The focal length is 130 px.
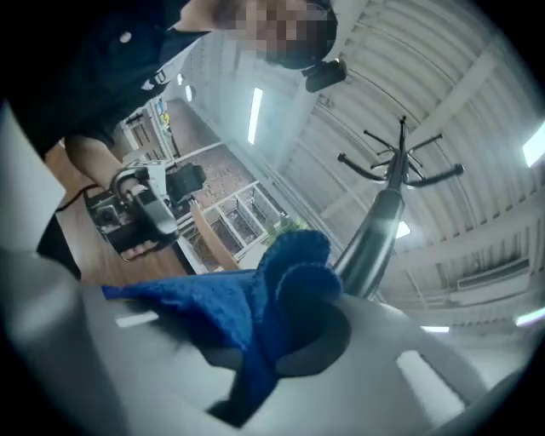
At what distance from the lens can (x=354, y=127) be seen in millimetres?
1537

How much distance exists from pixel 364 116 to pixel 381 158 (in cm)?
68.6

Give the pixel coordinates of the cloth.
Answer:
[255, 297]

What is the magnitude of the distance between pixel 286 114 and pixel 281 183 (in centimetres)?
147.9

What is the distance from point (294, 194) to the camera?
9.661 feet

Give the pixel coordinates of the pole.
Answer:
(374,234)

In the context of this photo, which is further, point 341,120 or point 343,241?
point 343,241

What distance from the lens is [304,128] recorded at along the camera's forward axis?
83.01 inches

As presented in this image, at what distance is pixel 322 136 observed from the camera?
199.7 cm

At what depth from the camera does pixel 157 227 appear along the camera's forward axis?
0.365ft

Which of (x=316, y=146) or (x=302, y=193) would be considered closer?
(x=316, y=146)

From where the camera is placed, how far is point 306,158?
252.6 centimetres

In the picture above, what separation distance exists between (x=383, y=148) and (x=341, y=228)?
2194mm

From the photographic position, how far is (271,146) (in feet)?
8.908

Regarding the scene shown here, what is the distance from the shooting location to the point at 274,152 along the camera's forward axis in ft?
9.416

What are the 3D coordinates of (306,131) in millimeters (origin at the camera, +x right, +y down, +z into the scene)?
(585, -1565, 2132)

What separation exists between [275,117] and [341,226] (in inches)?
111.81

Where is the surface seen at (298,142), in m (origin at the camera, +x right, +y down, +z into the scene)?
(0.480, -1.476, 2.402)

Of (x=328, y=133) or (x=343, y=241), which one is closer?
(x=328, y=133)
